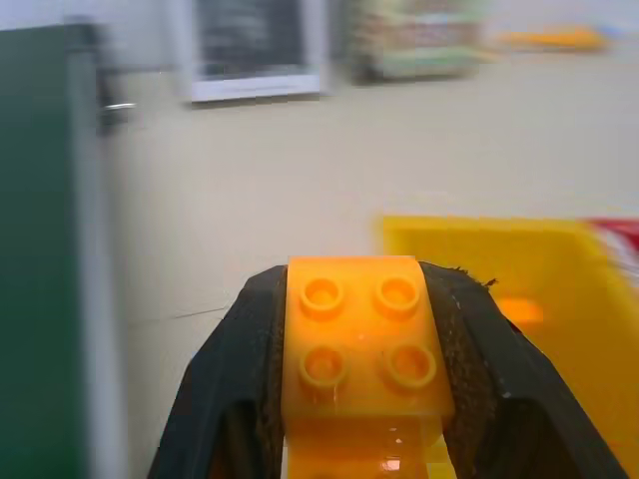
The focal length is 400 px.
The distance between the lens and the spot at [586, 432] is 6 cm.
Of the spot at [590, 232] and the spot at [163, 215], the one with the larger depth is the spot at [163, 215].
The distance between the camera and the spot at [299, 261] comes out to 9 cm.
